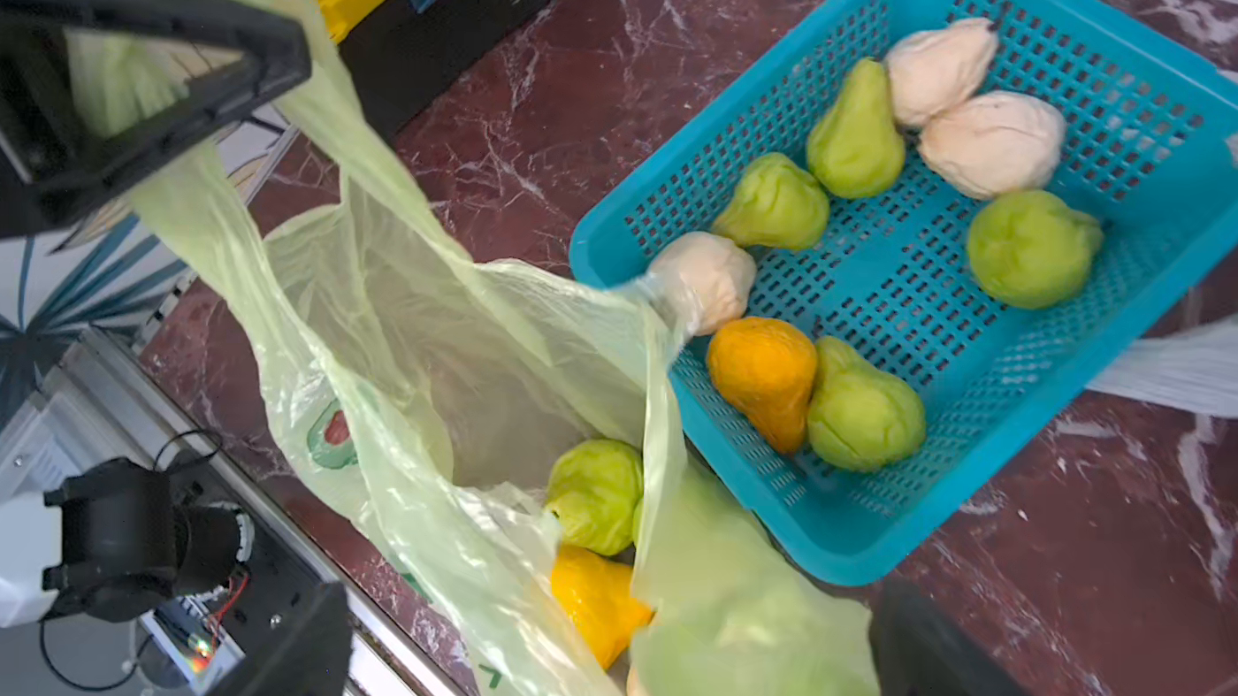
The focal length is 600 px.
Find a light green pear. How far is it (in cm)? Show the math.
Pixel: (855, 149)
Opposite edges: (827, 110), (905, 159)
Span in the image = √((905 − 827)² + (159 − 110)²) = 92 px
Actual span ≈ 6.3 cm
Depth = focal length × actual span ÷ span in the image = 600 × 6.3 ÷ 92 = 41.1 cm
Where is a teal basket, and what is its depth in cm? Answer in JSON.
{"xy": [1185, 156], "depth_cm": 36.3}
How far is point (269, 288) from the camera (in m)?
0.209
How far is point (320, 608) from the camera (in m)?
0.086
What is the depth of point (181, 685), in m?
0.482
